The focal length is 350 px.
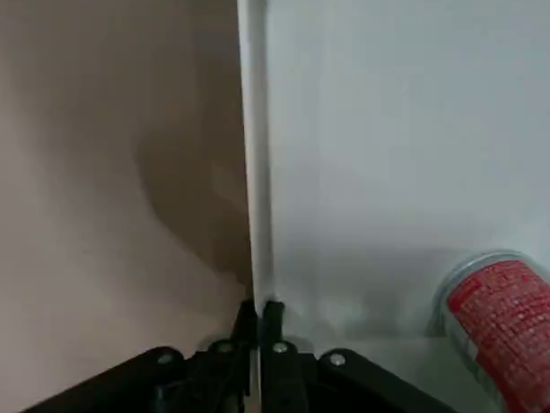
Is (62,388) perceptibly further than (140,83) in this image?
Yes

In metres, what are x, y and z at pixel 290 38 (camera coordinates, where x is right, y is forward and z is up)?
(0.005, 0.123, 0.060)

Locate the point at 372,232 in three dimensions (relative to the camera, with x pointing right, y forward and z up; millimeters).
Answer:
(43, 151, -12)

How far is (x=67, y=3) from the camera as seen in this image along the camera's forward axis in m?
0.112

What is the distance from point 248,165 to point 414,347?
121 millimetres

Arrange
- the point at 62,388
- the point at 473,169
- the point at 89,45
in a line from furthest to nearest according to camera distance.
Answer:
the point at 62,388, the point at 473,169, the point at 89,45

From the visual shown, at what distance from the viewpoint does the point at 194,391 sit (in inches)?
3.21

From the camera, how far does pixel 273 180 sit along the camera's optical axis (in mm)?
143

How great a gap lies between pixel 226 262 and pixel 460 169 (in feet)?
0.349

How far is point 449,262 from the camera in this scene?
6.12 inches

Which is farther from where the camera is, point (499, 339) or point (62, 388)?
point (62, 388)

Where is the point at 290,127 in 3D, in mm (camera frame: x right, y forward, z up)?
(6, 135, 31)

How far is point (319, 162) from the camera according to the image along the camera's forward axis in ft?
0.460

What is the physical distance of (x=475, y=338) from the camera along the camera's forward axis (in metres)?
0.132

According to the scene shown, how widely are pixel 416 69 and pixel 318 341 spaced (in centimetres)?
12.9

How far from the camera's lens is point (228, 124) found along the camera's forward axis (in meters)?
0.130

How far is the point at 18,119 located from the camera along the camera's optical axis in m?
0.126

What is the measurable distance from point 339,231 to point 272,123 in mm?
54

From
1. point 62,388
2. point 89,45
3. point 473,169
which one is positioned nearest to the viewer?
point 89,45

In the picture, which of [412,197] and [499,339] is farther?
[412,197]

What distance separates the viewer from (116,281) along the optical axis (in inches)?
6.09

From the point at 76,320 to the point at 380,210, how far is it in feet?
0.485

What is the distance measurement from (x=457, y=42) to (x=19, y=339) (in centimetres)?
22.8
